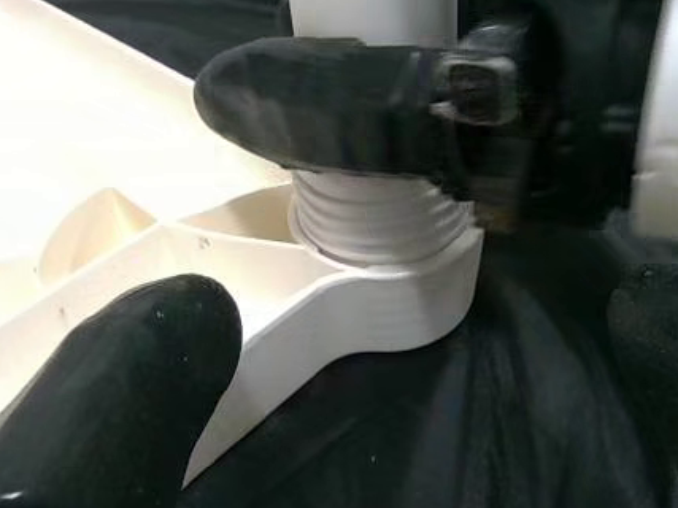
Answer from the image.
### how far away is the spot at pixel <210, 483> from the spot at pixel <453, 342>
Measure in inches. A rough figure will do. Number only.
3

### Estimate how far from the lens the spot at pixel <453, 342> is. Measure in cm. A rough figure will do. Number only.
18

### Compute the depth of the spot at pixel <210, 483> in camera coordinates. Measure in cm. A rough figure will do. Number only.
16

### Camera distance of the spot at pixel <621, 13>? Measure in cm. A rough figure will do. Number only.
9

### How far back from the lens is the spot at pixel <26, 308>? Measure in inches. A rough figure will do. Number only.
6

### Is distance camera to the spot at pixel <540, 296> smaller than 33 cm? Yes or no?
Yes

